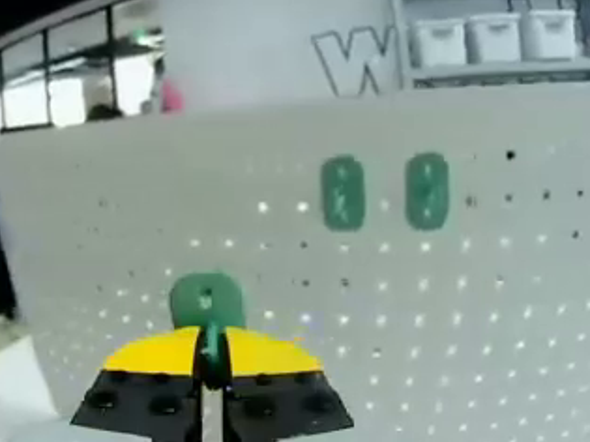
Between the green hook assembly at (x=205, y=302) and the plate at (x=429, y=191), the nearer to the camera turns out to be the green hook assembly.
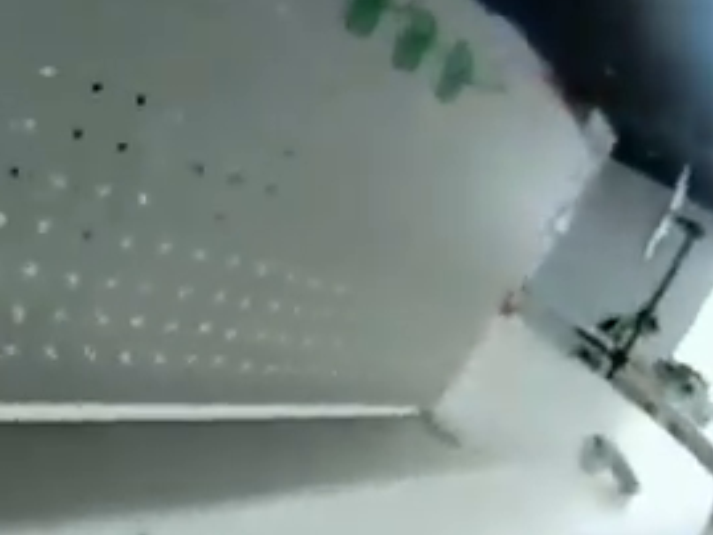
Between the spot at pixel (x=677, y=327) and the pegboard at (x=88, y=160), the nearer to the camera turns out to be the pegboard at (x=88, y=160).
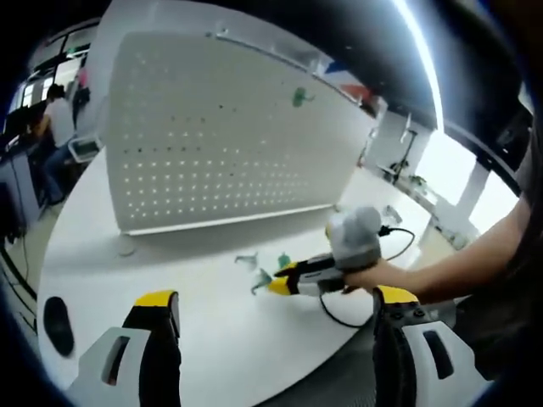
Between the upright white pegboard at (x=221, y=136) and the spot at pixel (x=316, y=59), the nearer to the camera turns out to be the upright white pegboard at (x=221, y=136).
